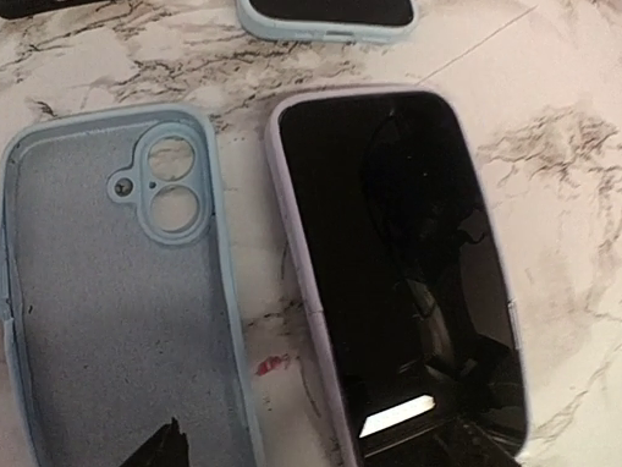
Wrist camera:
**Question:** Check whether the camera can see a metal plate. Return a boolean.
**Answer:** false

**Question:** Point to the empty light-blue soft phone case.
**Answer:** (117, 335)

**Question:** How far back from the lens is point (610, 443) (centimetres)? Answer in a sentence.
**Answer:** The camera sees point (610, 443) at a depth of 15.7 cm.

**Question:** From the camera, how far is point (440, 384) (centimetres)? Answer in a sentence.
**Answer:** Measured from the camera, point (440, 384) is 12.6 cm away.

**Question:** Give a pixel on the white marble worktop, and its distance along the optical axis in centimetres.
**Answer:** (600, 176), 18.0 cm

